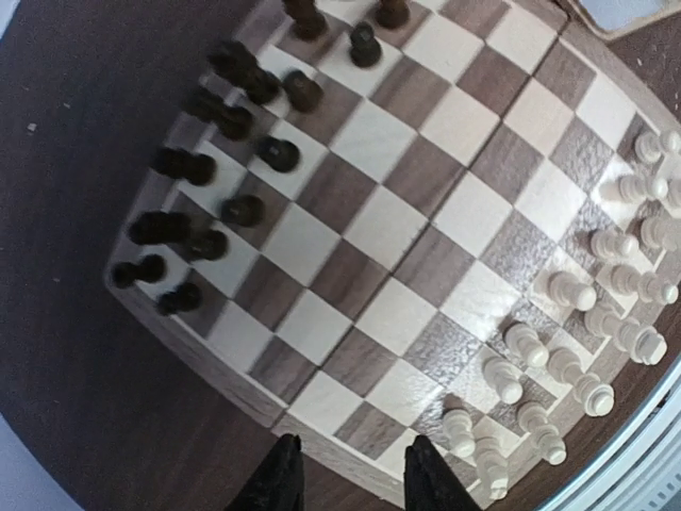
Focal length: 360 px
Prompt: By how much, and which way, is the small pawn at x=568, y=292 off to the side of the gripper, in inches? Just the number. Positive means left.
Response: -3.9

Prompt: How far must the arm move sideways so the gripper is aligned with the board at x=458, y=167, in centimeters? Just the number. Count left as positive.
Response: -4.8

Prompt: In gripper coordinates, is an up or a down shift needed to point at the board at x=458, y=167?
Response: up

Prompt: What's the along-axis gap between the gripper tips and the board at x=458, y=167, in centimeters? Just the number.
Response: 10.0

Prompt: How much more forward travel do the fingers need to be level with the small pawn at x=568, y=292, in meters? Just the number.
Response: 0.063

